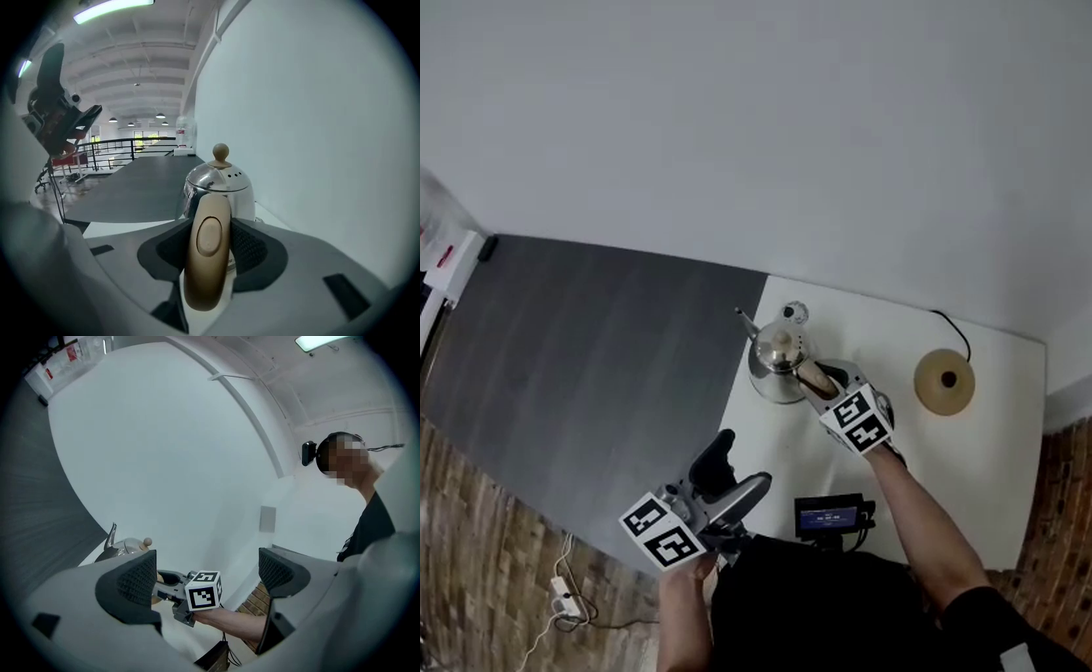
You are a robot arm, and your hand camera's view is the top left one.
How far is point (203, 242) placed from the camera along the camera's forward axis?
0.080 metres

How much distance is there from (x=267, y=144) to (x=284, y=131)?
0.079 meters

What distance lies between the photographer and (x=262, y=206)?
341mm

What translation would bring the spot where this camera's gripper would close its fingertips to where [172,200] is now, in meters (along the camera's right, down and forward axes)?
(-0.142, 0.070, 0.256)

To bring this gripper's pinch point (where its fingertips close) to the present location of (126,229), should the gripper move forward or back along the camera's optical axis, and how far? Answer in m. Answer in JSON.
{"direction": "forward", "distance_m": 0.086}

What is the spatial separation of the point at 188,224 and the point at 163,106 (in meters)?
6.073

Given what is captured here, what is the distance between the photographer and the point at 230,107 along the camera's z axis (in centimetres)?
52.6

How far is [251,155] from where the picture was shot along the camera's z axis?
0.395 meters

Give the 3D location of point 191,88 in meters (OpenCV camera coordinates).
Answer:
(-0.429, -1.801, 1.844)

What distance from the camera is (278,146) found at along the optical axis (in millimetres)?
278

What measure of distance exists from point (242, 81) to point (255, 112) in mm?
225

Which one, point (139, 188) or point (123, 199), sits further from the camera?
point (139, 188)

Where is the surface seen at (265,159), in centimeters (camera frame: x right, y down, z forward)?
(19.6, -3.3, 32.9)

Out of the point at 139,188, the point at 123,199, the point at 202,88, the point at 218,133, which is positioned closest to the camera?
the point at 123,199

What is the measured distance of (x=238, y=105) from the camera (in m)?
0.461

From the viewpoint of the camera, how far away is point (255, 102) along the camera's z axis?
0.350 metres

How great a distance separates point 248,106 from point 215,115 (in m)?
0.421

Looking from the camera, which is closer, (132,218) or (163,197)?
(132,218)

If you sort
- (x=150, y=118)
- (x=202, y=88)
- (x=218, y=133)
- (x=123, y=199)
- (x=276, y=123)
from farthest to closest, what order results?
(x=150, y=118) > (x=202, y=88) > (x=218, y=133) > (x=123, y=199) > (x=276, y=123)

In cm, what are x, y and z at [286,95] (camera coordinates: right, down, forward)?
(23.3, -23.0, 22.1)

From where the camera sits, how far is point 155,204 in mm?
326

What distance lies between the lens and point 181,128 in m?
1.339

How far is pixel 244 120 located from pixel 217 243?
0.479 m

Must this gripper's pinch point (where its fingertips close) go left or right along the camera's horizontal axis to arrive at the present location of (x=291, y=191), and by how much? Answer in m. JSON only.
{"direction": "right", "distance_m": 0.239}

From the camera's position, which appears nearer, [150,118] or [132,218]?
[132,218]

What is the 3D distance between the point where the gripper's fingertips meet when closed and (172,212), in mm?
244

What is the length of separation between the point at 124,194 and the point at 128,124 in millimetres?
5958
